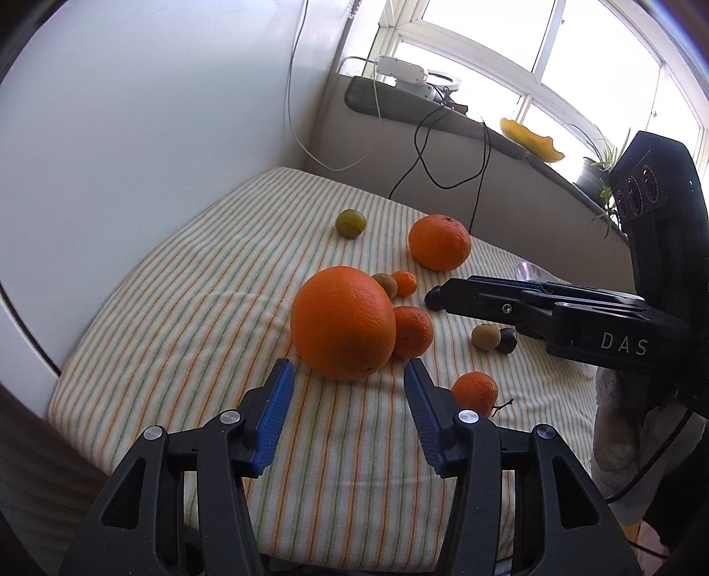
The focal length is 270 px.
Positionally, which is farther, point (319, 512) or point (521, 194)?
point (521, 194)

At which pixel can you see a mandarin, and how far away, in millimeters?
(414, 332), 182 millimeters

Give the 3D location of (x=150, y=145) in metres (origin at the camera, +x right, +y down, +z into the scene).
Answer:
(-0.156, -0.116, 0.147)

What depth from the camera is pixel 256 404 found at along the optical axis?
9.1cm

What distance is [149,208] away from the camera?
0.18m

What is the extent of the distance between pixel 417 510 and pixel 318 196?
364mm

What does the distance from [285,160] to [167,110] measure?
12.71 inches

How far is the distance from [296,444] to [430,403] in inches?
3.38

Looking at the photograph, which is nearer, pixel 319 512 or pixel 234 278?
pixel 319 512

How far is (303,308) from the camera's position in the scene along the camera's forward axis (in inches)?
5.93

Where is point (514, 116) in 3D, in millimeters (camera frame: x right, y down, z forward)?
(804, -865, 939)

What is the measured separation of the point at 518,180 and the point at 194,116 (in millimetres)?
631

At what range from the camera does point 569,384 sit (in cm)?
22.1

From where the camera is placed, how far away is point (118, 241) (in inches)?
6.06

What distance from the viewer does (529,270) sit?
1.110 ft

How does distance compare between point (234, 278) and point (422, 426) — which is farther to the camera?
point (234, 278)

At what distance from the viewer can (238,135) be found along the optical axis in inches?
10.56

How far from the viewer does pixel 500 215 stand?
56.8cm
